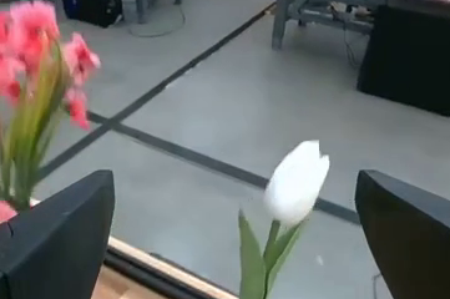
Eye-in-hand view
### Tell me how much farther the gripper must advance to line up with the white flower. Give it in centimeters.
9.5 cm

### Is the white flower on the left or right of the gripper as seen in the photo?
right

